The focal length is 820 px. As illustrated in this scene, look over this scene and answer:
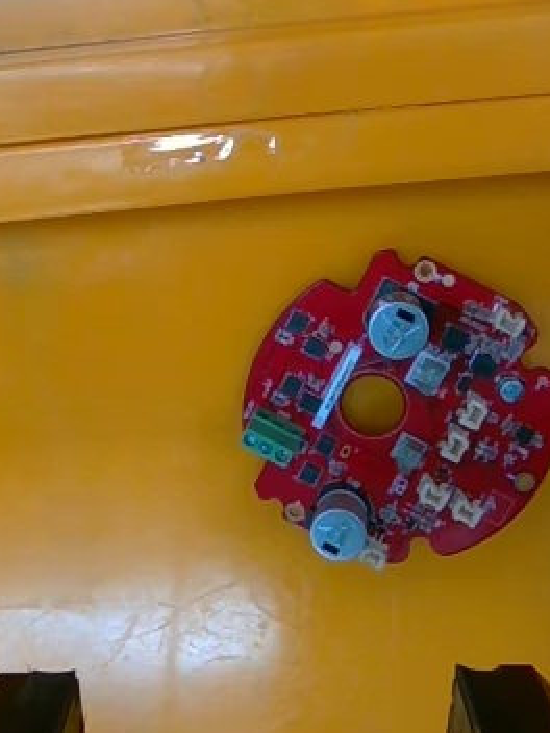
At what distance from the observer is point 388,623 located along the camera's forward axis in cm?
28.1

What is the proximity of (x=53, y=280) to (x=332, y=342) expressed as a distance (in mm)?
83

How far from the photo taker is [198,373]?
248mm

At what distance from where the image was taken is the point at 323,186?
164 mm

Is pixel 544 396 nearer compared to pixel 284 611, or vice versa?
pixel 544 396

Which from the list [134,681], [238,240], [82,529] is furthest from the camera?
[134,681]

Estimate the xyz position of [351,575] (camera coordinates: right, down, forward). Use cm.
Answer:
(2.5, 6.8, 27.4)

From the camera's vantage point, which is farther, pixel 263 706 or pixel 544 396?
pixel 263 706

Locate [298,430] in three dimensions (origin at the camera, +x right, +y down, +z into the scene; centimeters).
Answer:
(0.7, 1.9, 24.6)

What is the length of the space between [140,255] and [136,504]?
0.268 feet

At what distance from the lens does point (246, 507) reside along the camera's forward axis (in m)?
0.264

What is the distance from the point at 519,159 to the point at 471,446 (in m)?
0.104

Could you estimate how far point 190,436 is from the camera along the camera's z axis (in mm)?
256

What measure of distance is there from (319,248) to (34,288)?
0.084 m

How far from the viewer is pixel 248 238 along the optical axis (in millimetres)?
233

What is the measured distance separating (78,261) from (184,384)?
1.90 inches

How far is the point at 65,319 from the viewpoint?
0.242m

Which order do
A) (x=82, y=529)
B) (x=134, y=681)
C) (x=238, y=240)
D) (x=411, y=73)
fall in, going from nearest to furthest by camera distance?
(x=411, y=73) < (x=238, y=240) < (x=82, y=529) < (x=134, y=681)

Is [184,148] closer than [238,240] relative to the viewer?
Yes

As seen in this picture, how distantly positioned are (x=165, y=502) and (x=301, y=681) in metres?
0.083

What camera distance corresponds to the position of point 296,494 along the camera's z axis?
0.838ft

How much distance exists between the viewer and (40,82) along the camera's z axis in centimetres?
15.6

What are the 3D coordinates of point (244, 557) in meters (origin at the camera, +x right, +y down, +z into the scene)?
(-0.010, 0.062, 0.271)
